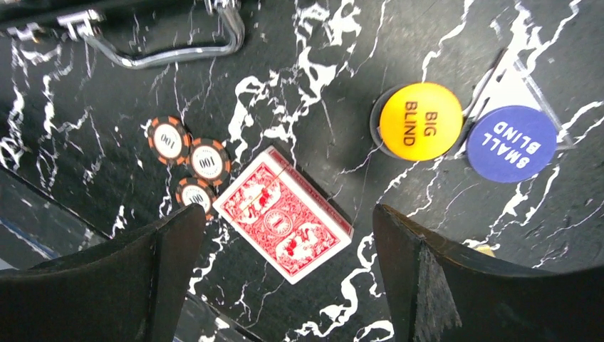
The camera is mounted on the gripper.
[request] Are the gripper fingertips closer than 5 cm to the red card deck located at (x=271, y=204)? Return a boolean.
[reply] false
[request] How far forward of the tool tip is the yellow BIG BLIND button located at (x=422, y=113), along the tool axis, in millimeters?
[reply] 67 mm
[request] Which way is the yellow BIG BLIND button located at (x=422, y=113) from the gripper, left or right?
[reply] right
